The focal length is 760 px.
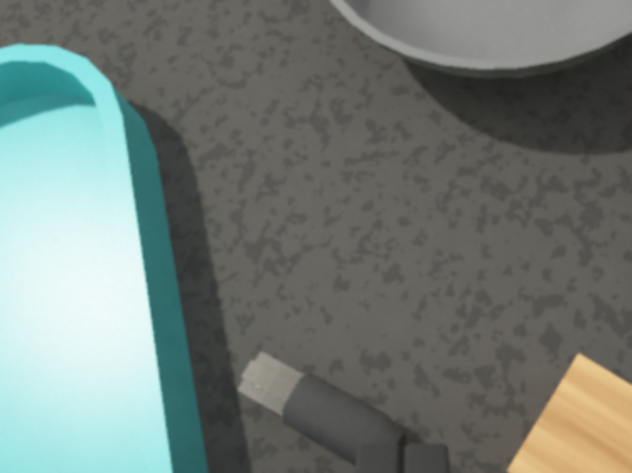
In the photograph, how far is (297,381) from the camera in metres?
0.204

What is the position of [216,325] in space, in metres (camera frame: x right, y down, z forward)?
(-0.028, 0.026, 0.228)

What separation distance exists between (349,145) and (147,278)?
7.3 cm

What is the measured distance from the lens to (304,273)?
227mm

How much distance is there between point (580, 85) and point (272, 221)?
0.341 feet

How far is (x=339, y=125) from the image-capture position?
24.4cm

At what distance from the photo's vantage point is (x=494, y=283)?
0.688 ft

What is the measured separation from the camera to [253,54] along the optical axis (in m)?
0.265

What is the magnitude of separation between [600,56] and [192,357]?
15.3cm

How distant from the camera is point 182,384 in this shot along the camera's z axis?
8.46 inches

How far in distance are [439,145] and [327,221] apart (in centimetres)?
4.1

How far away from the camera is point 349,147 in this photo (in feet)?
0.787

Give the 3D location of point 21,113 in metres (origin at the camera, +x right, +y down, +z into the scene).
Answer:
(-0.103, -0.044, 0.278)

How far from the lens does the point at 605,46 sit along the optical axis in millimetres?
195
